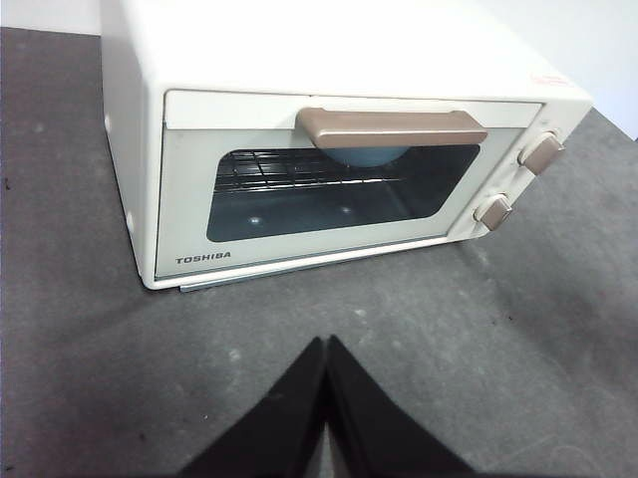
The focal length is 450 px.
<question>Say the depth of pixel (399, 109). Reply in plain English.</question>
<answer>I'd say 30.4 centimeters.</answer>
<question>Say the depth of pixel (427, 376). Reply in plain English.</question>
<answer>I'd say 40.5 centimeters.</answer>
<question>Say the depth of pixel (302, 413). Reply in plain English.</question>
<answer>I'd say 8.5 centimeters.</answer>
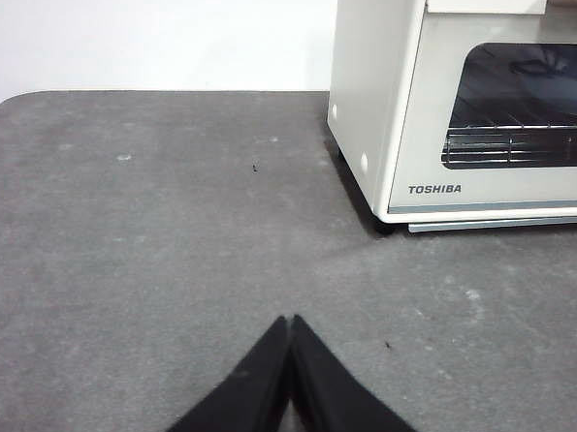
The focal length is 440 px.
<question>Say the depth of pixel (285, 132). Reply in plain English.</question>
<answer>I'd say 58.2 centimeters.</answer>
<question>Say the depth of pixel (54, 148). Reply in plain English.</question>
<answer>I'd say 51.5 centimeters.</answer>
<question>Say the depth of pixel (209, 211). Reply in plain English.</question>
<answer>I'd say 40.7 centimeters.</answer>
